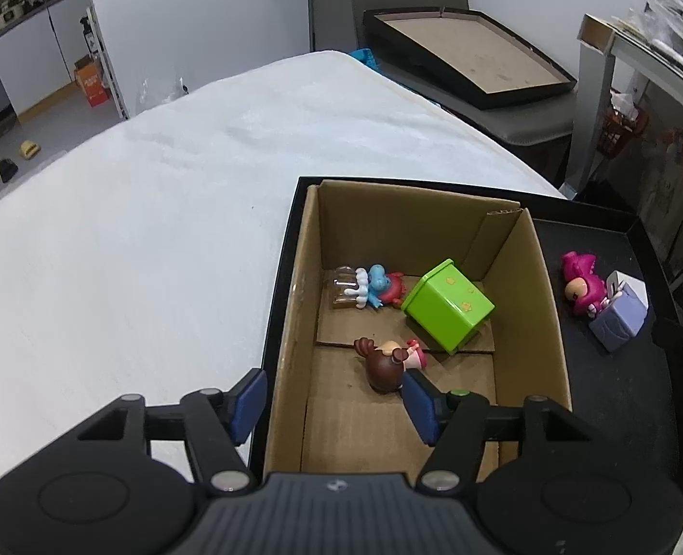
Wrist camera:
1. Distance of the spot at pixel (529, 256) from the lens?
around 20.4cm
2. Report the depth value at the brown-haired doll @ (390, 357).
around 22.0cm
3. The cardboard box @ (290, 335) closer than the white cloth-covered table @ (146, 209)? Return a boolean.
true
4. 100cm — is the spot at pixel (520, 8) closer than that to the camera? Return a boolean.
true
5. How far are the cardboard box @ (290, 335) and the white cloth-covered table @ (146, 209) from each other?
around 28.3cm
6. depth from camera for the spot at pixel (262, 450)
around 20.4cm
